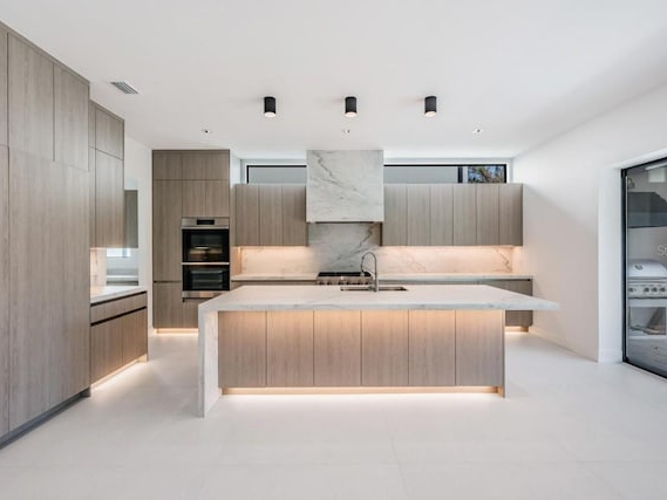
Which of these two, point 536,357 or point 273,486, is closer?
point 273,486

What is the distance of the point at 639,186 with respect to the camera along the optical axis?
391 centimetres

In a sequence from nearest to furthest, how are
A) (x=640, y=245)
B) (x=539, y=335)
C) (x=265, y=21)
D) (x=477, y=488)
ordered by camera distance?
1. (x=477, y=488)
2. (x=265, y=21)
3. (x=640, y=245)
4. (x=539, y=335)

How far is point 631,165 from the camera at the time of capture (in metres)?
3.92

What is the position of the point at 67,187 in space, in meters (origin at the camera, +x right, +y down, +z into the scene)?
(-2.16, -0.51, 3.05)

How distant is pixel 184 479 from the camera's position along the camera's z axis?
211cm

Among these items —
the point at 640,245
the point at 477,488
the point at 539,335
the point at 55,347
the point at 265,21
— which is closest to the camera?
the point at 477,488

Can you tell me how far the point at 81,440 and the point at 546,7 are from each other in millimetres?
4135

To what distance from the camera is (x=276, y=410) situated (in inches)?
117

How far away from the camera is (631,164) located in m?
3.88

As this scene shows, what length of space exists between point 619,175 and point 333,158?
11.4ft

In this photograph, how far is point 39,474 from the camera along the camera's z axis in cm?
219

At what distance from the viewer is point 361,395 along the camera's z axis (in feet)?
10.6

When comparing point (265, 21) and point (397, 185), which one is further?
point (397, 185)

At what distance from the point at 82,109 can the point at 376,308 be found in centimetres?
306

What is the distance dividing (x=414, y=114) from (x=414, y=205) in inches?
78.3

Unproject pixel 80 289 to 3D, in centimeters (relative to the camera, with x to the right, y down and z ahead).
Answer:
(-215, 34, 318)

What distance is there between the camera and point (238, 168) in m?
6.01

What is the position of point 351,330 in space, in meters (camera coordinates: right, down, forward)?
(0.15, 0.70, 3.17)

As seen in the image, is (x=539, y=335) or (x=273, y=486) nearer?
(x=273, y=486)

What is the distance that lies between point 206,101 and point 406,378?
325 centimetres

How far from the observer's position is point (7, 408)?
2.47 metres

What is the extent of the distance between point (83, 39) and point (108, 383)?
3.02 m
